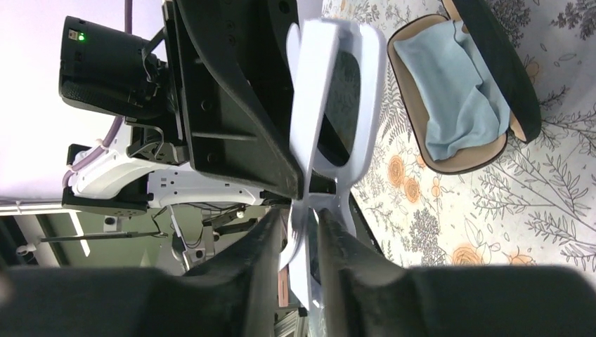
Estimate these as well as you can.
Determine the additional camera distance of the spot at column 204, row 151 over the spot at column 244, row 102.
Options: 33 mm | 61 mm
33 mm
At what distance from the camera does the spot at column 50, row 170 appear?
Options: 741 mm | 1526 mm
741 mm
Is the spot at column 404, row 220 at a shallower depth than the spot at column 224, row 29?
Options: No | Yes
No
